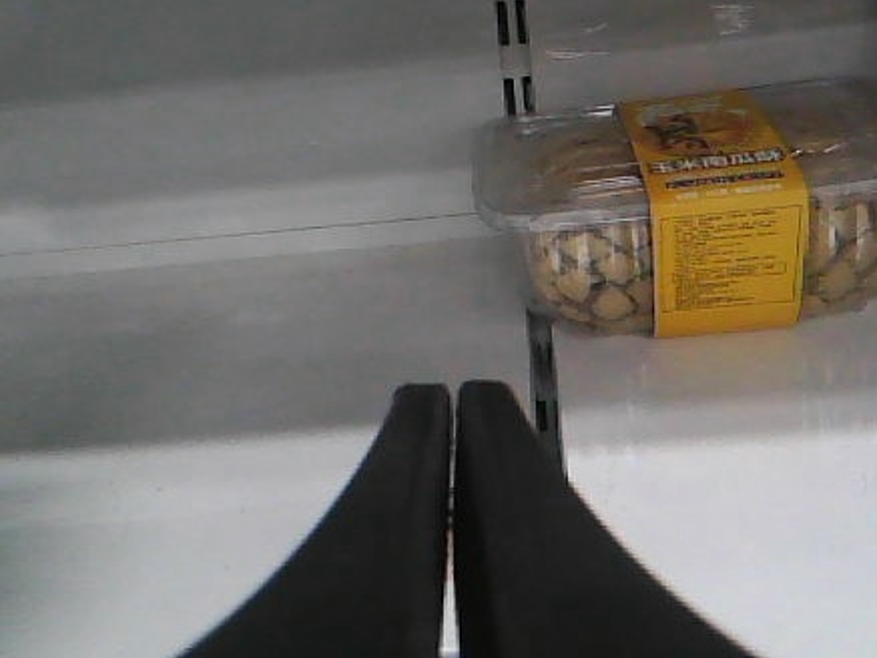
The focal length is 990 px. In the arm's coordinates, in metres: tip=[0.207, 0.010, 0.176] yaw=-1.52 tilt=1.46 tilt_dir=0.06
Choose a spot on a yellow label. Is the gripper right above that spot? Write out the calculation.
Yellow label: at (719, 213)
Spot straight below the gripper: below the picture
Gap right in the picture ≈ 0.116 m
Gap up in the picture ≈ 0.327 m
Picture right, in the arm's axes = (cos(yaw), sin(yaw)) = (cos(-1.52), sin(-1.52)) = (0.051, -0.999)
Picture up, in the arm's axes = (-sin(yaw), cos(yaw)) = (0.999, 0.051)
Move = gap right × picture right + gap up × picture up = 0.116 × (0.051, -0.999) + 0.327 × (0.999, 0.051) = (0.333, -0.099) m
New position = tip + move = (0.207, 0.010) + (0.333, -0.099) = (0.540, -0.089) m
Length of the move = √(0.333² + (-0.099)²) = 0.347 m
Lined up (within 0.02 m)? 0.347 ≥ 0.02, so no
